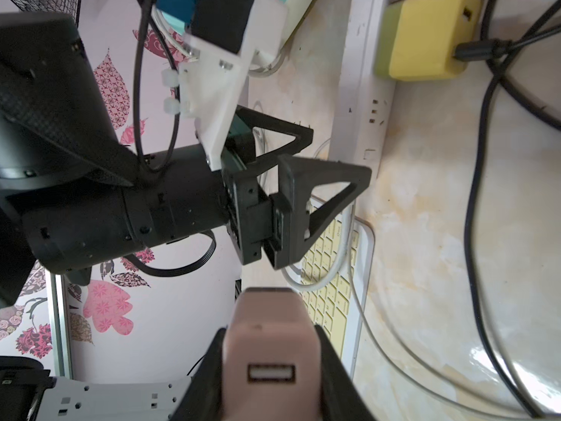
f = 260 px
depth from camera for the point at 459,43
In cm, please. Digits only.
14
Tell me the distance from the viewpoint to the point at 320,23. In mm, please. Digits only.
301
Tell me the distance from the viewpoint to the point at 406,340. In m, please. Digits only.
0.20
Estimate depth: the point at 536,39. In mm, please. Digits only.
126
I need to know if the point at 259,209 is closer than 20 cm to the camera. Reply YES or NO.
YES.
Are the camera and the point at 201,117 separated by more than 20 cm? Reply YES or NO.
NO.
